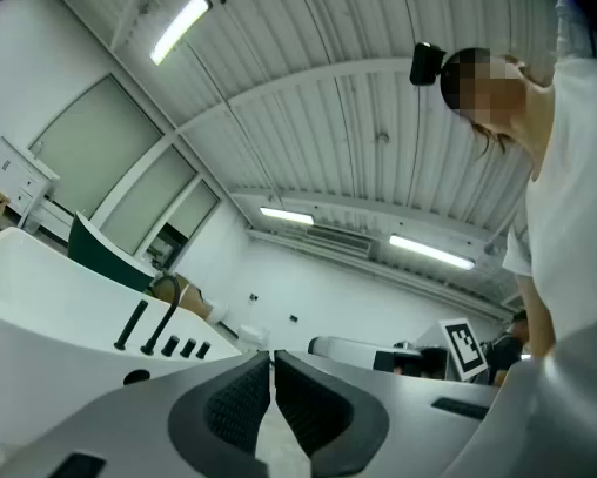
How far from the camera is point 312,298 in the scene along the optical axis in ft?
11.495

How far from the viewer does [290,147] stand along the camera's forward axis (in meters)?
2.448

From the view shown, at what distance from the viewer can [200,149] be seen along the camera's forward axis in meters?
3.125

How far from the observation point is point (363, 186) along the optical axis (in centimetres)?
245.0

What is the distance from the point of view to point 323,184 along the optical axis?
281.6 centimetres

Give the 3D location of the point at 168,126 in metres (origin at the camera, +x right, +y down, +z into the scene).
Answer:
(-2.313, -2.220, 2.548)

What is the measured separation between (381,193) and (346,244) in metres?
1.223

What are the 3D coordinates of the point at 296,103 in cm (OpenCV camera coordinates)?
(2.4, -156.2, 183.6)

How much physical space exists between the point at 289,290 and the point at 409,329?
2.480m

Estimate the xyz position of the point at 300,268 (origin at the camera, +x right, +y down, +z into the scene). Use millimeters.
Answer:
(46, 651, 3916)

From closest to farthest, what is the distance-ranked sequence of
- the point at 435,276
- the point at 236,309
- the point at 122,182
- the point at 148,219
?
the point at 122,182 < the point at 148,219 < the point at 435,276 < the point at 236,309

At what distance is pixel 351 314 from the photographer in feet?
10.402

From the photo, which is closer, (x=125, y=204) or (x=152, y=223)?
(x=125, y=204)

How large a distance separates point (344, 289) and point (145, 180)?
14.423ft

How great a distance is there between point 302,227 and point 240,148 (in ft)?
6.368

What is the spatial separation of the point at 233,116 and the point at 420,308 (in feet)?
14.260

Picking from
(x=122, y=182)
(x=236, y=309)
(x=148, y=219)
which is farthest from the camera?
(x=236, y=309)

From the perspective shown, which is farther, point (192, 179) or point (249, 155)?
point (192, 179)

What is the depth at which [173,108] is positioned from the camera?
7.667 feet

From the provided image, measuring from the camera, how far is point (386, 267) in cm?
317.4

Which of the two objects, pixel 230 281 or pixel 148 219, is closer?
pixel 148 219

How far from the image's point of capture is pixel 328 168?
8.182ft

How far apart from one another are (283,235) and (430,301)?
11.147 ft
